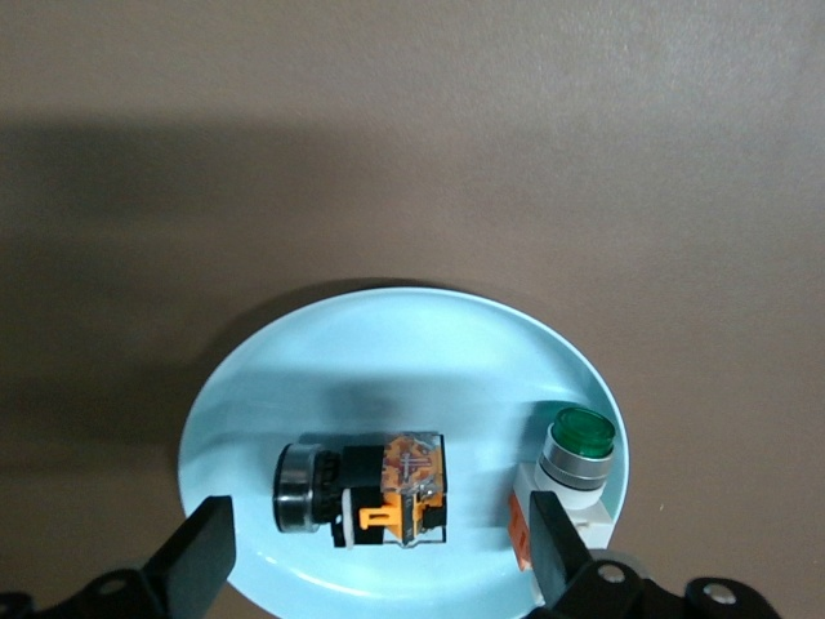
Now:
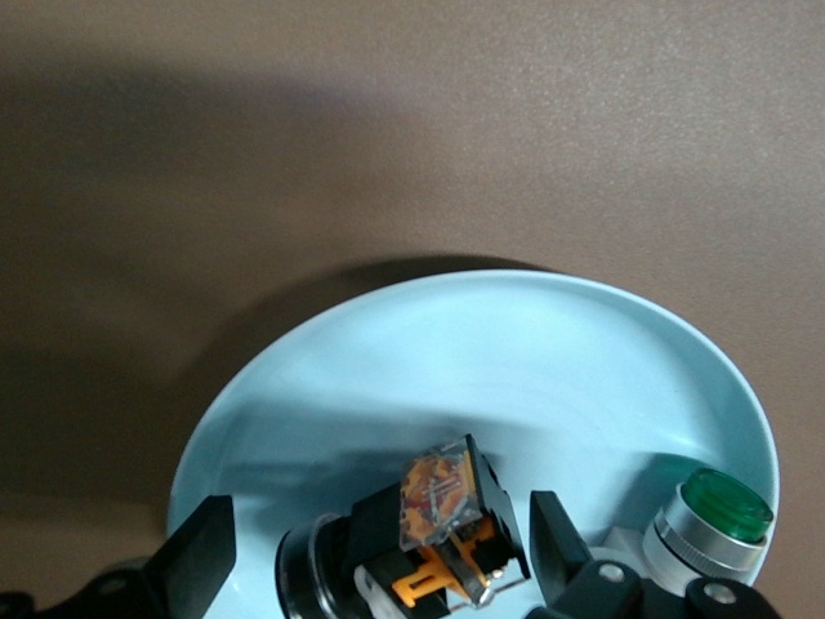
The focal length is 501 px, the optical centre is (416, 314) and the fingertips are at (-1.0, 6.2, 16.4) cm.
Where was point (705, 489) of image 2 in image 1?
[565, 426]
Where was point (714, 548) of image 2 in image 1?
[577, 468]
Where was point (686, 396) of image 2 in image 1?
[543, 355]
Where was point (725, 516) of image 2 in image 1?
[581, 443]
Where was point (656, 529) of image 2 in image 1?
[539, 460]
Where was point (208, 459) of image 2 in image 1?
[210, 414]
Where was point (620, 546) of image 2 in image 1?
[523, 479]
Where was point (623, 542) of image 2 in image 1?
[524, 475]
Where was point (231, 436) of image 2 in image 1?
[226, 397]
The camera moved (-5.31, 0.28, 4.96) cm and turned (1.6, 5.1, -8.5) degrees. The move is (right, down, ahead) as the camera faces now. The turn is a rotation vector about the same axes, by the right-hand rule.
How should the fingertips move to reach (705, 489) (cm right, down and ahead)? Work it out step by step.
In image 1: (565, 426)
Lens distortion: small
Corrected for the turn = (565, 426) rotated by (-1.6, -5.1, 8.5) degrees = (500, 456)
Parallax in x = 500 - 705 = -205 px
Pixels from centre = 500 - 416 = 84 px
Depth = (focal length * move right - pixels from centre * move ahead) / parallax = (501 * (-5.31) - 84 * 4.96) / (-205) = (-2660.31 - 416.64) / (-205) = -3076.95 / (-205) = 15.0 cm
Right of the camera ~ 8.8 cm
Down from the camera ~ 5.3 cm
Offset = (right, down, depth) - fingertips = (8.8, 5.3, 15.0) - (-1.0, 6.2, 16.4) = (9.8, -0.9, -1.4) cm
Would the fingertips close on that exact spot? no
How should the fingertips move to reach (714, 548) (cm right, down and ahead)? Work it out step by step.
In image 1: (577, 468)
Lens distortion: small
Corrected for the turn = (577, 468) rotated by (-1.6, -5.1, 8.5) degrees = (506, 498)
Parallax in x = 506 - 714 = -208 px
Pixels from centre = 506 - 416 = 90 px
Depth = (focal length * move right - pixels from centre * move ahead) / parallax = (501 * (-5.31) - 90 * 4.96) / (-208) = (-2660.31 - 446.4) / (-208) = -3106.71 / (-208) = 14.9 cm
Right of the camera = (x - centre x) * depth / focal length = (714 - 416) * 14.9 / 501 = 8.9 cm
Down from the camera = (y - centre y) * depth / focal length = (548 - 314) * 14.9 / 501 = 7.0 cm
Offset = (right, down, depth) - fingertips = (8.9, 7.0, 14.9) - (-1.0, 6.2, 16.4) = (9.9, 0.8, -1.5) cm
Would the fingertips close on that exact spot? no
